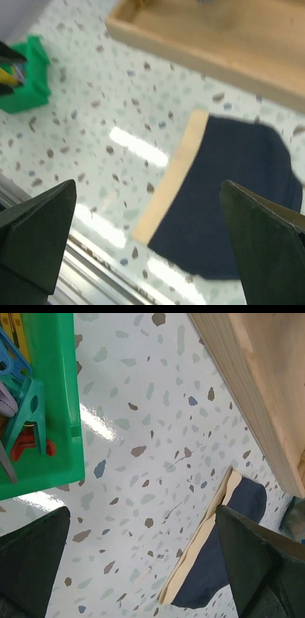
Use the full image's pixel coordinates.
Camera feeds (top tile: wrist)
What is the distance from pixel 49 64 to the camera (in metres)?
0.604

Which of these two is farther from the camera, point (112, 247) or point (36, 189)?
point (36, 189)

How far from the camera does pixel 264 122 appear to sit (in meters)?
0.467

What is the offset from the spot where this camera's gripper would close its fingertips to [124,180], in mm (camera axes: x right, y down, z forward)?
(-51, 34, 338)

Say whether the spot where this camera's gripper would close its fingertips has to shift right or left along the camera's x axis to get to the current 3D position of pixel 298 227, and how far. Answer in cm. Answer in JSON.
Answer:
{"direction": "right", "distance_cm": 4.9}

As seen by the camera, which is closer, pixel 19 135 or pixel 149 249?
pixel 149 249

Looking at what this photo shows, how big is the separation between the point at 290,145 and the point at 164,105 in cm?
24.7

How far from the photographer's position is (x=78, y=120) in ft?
1.787

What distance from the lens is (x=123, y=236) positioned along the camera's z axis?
0.458m

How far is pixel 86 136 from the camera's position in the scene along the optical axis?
530mm

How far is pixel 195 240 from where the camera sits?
0.424 m

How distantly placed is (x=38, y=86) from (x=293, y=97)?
1.626 feet

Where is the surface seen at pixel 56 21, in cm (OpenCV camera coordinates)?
(-24.6, -33.5, 63.8)

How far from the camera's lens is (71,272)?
454 mm

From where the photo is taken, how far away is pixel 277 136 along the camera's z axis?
435 mm

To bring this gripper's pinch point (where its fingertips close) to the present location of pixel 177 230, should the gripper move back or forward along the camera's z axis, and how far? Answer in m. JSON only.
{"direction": "forward", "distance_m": 0.287}

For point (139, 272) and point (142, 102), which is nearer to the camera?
point (139, 272)

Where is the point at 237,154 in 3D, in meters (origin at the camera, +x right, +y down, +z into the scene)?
(0.153, 0.003, 0.453)

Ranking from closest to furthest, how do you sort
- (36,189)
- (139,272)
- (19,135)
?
(139,272), (36,189), (19,135)

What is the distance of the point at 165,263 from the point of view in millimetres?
431

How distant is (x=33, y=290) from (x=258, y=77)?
0.452 meters

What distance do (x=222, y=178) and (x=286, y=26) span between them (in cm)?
33.9

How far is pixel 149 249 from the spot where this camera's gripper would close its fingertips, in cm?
33.1

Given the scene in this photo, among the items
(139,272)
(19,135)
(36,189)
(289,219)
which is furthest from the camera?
(19,135)

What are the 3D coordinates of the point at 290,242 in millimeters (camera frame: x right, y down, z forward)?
(42, 28, 76)

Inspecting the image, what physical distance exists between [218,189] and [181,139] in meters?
0.115

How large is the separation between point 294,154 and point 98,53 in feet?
1.529
